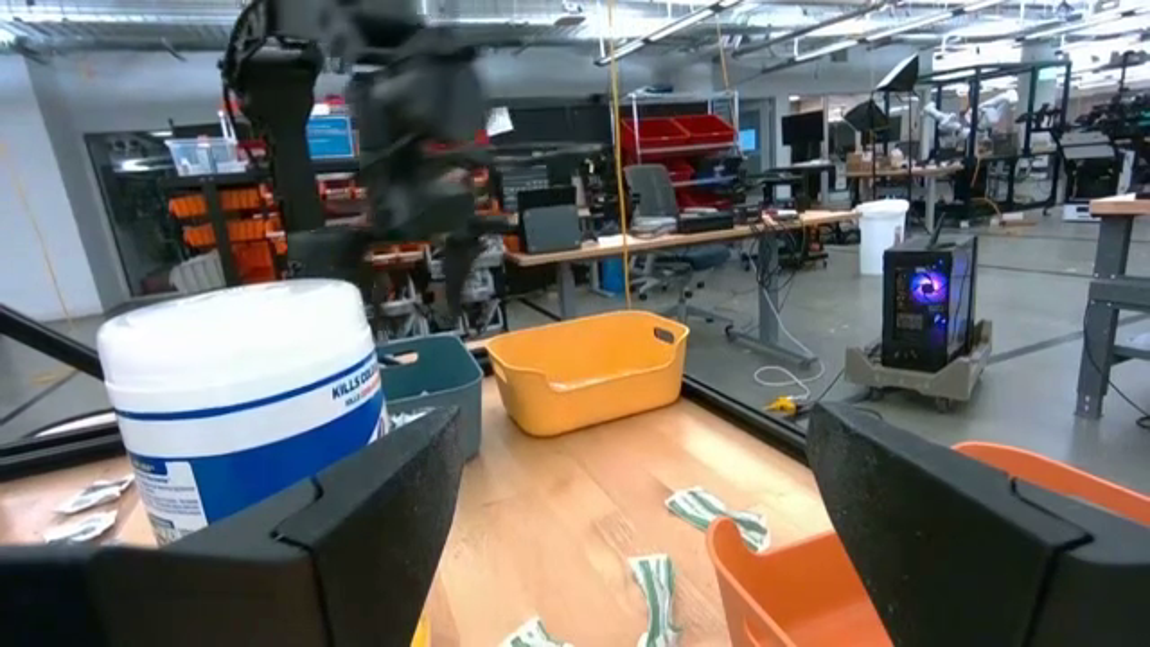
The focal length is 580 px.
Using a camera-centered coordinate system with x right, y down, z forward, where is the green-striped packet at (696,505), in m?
0.089, 0.135, 0.437
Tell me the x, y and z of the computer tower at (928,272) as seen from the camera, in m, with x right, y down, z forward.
1.363, -0.212, 2.249
